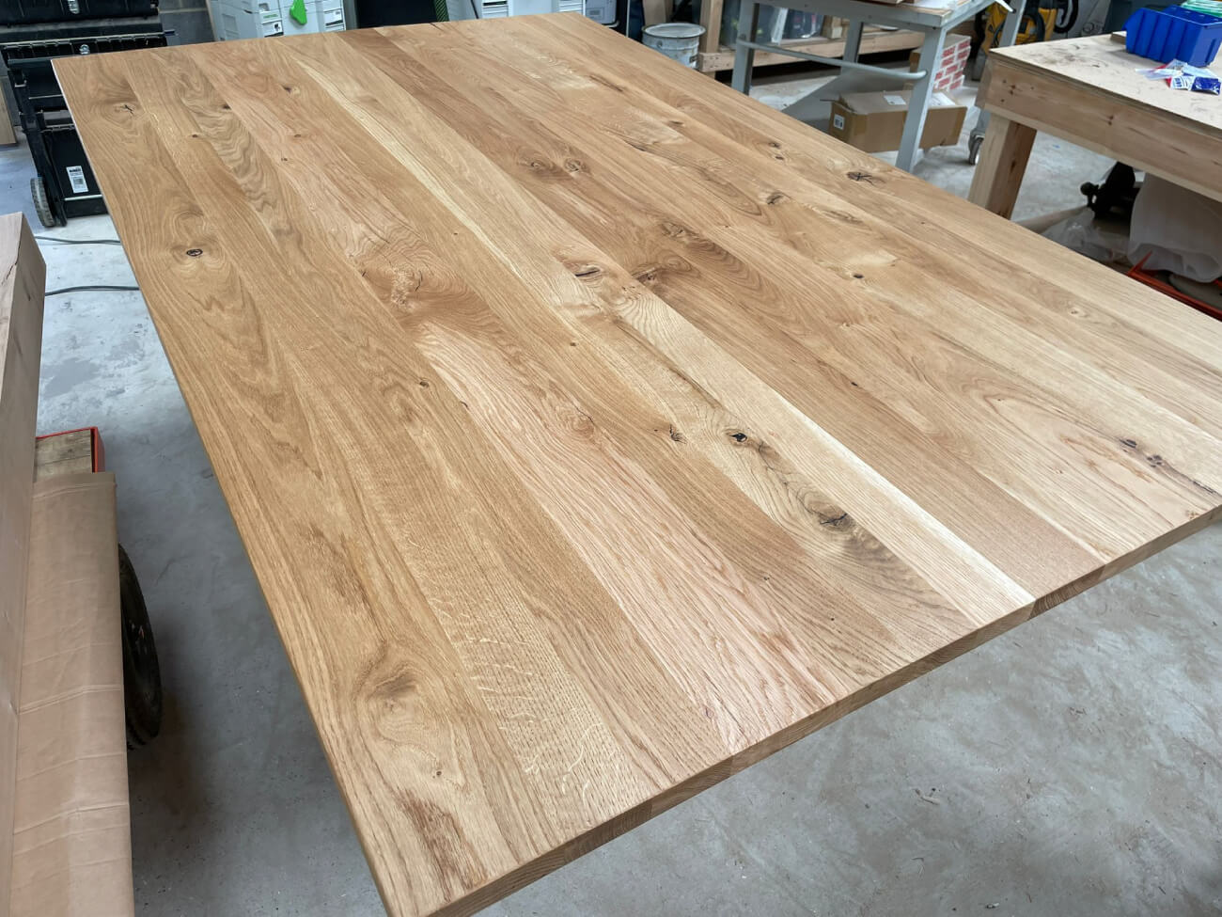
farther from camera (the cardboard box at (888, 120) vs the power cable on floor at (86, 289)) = cardboard box
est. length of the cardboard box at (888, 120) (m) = 0.35
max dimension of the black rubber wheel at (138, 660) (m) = 0.31
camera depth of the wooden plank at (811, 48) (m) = 4.02
